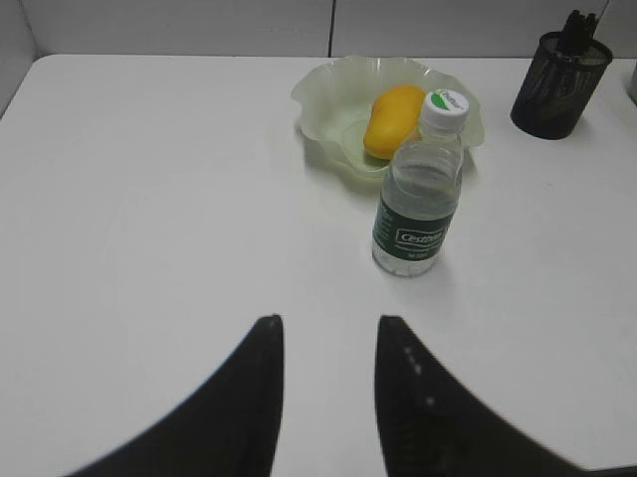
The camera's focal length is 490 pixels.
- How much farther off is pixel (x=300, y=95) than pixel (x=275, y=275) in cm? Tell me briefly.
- 11.0 cm farther.
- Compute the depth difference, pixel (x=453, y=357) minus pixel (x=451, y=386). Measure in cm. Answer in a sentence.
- The gap is 30.6 cm.
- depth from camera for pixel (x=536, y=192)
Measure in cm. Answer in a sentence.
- It's roughly 53.7 cm from the lens.
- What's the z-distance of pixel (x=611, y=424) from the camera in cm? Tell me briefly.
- Around 36.2 cm.
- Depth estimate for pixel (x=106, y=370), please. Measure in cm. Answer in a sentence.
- It's about 36.3 cm away.
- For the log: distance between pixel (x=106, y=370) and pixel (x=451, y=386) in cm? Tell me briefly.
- Roughly 34.0 cm.
